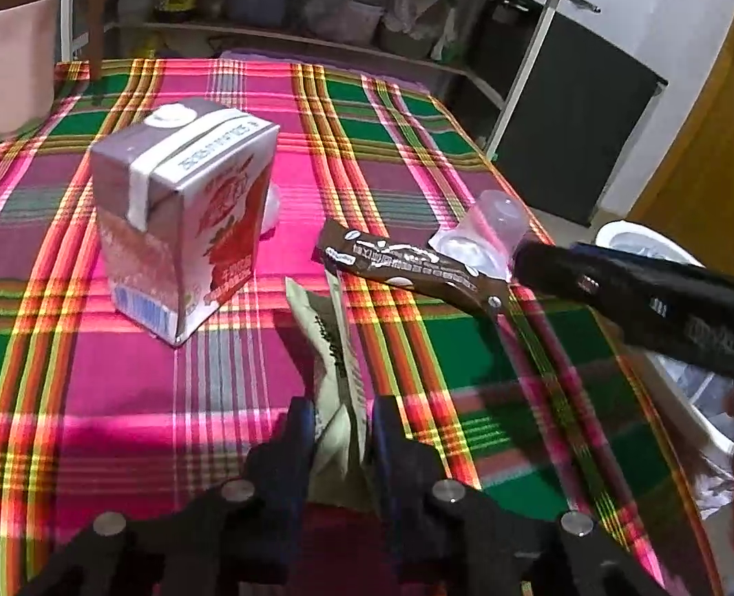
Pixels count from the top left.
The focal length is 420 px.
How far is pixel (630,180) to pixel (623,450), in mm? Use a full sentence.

Pixel (630,180) and pixel (623,450) are 1596 millimeters apart.

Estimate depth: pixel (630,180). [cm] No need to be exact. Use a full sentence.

Seen from the camera, pixel (630,180) lies at a depth of 137 centimeters.

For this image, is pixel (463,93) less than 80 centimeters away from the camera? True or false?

false

